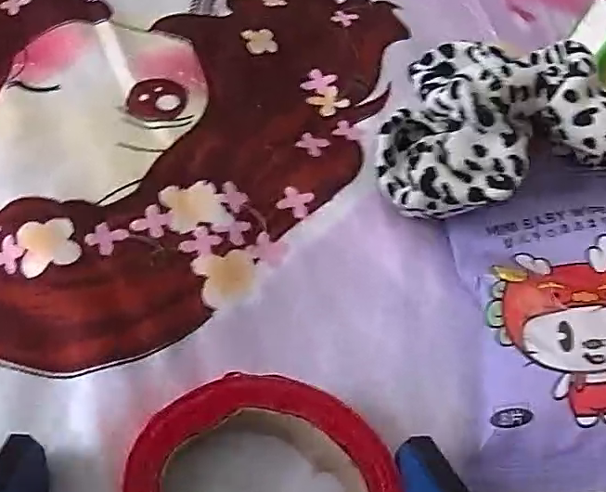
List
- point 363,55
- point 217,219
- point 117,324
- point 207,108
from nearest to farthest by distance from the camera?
point 117,324
point 217,219
point 207,108
point 363,55

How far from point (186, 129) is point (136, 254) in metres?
0.046

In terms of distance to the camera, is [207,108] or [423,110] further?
[207,108]

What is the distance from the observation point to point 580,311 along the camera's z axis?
0.405ft

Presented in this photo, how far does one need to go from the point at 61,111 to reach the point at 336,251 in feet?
0.304

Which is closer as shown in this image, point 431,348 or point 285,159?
point 431,348

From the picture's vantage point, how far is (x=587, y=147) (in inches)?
5.29

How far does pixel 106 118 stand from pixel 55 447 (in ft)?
0.322

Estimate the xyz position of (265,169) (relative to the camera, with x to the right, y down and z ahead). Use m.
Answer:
(-0.010, -0.022, 0.164)

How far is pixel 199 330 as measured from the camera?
0.134 meters

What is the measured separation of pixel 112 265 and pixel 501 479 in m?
0.105

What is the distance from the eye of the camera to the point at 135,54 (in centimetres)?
17.9

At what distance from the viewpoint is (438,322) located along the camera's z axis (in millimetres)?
149

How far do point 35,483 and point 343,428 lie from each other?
0.066 metres

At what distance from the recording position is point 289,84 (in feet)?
0.613

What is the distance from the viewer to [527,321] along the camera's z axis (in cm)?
12.6

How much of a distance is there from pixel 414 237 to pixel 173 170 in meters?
0.071

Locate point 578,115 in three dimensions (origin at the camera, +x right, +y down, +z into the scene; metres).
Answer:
(0.071, -0.034, 0.132)

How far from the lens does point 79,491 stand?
0.108 m

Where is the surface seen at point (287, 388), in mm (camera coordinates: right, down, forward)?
(-3, 30, 119)

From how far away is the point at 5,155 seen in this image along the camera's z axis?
0.488ft

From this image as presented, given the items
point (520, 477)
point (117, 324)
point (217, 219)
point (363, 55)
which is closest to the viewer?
point (520, 477)

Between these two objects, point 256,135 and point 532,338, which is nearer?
point 532,338
